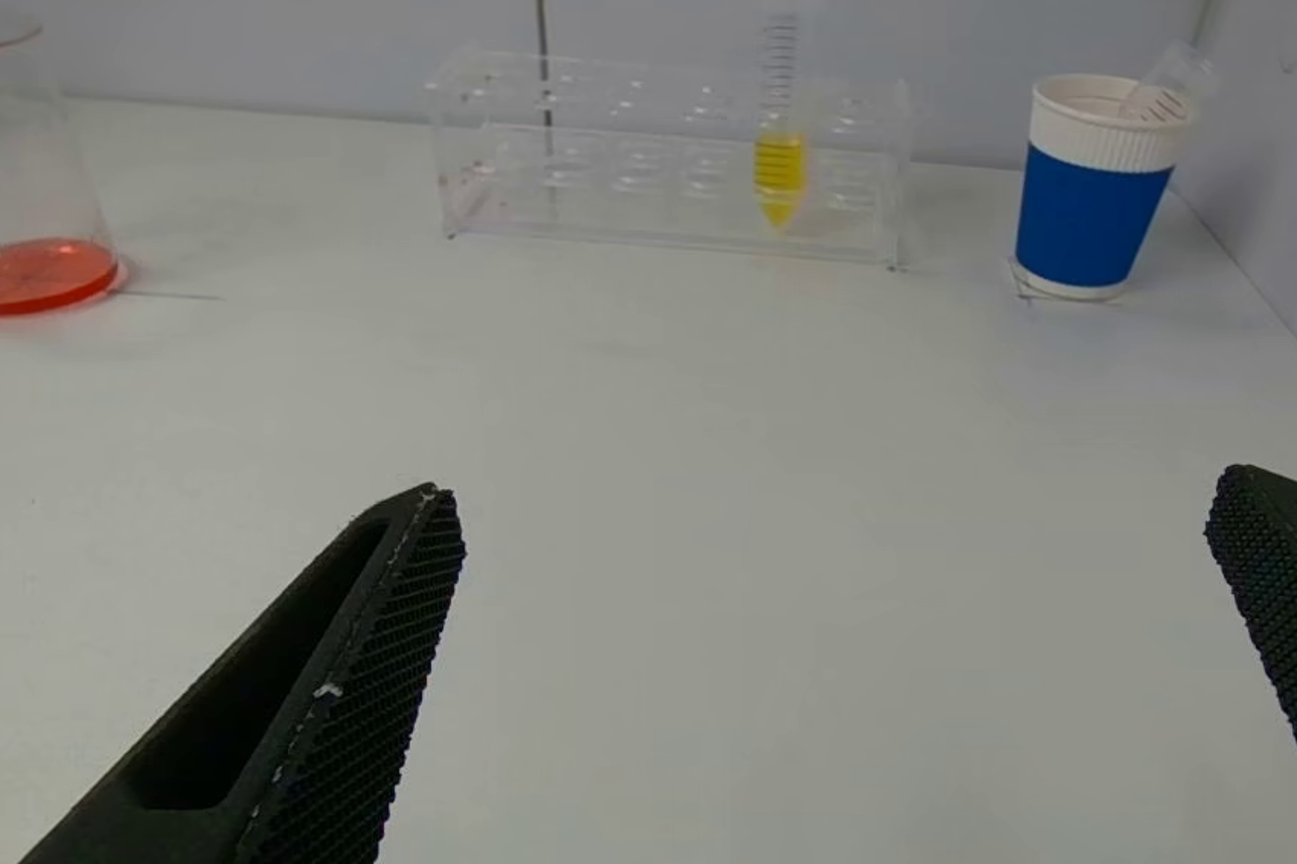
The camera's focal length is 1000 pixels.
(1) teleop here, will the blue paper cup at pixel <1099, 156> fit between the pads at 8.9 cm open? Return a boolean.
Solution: True
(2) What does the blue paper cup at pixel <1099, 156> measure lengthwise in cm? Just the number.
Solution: 11.0
